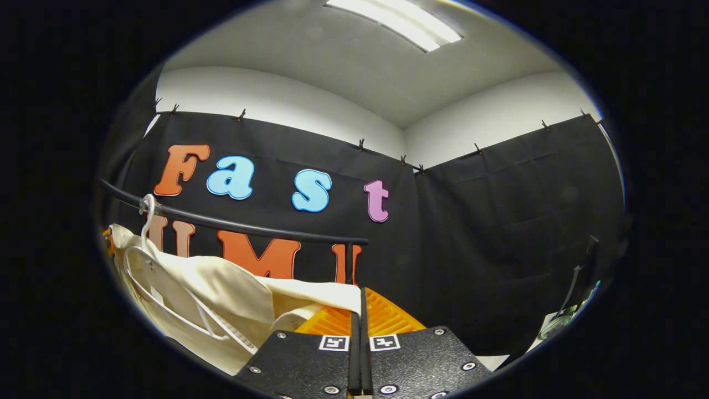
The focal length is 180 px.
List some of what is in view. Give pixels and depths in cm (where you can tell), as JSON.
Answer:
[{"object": "dark stand", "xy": [579, 282]}, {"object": "rail", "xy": [248, 227], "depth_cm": 24.9}, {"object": "short upright post", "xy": [349, 261], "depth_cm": 40.7}]

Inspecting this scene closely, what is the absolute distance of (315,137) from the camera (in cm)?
102.8

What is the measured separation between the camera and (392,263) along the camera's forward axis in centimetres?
103.5

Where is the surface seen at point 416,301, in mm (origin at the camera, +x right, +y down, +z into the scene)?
(435, 786, 1028)

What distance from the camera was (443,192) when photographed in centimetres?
122.8

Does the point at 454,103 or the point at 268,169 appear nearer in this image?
the point at 268,169

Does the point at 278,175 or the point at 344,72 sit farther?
the point at 344,72

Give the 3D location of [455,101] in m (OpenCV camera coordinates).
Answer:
(1.419, -1.651, 1.824)

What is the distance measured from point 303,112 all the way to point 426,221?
1707 mm

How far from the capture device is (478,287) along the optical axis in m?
0.785

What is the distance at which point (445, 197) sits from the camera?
47.45 inches

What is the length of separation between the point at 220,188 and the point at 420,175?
56.21 inches

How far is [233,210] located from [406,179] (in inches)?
46.57

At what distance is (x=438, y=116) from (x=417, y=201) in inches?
68.92

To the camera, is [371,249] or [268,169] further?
[371,249]

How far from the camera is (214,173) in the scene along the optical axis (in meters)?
0.630

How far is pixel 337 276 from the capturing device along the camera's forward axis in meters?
0.826

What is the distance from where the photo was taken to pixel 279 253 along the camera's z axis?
0.707 metres
